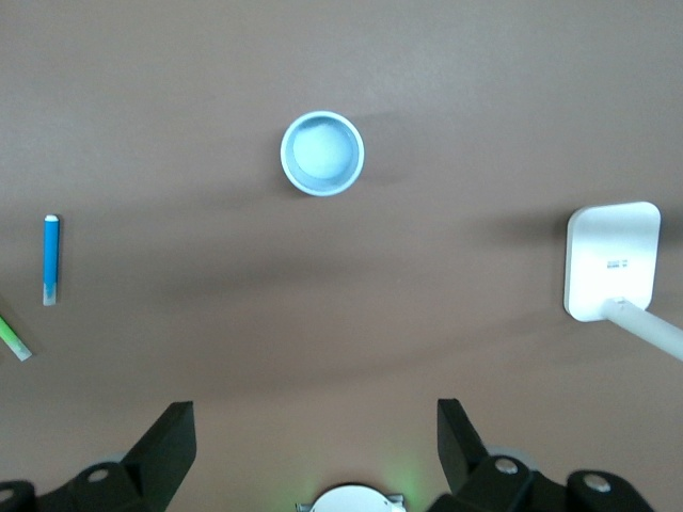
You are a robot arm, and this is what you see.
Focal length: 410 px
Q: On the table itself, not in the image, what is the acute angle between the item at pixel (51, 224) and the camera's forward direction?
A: ~13°
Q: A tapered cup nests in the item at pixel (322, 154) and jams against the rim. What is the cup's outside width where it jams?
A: ~8 cm
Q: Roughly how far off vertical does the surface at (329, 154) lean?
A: ~82°
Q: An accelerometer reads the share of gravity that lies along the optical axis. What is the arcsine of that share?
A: ~73°
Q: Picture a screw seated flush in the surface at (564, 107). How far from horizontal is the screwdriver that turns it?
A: ~90°
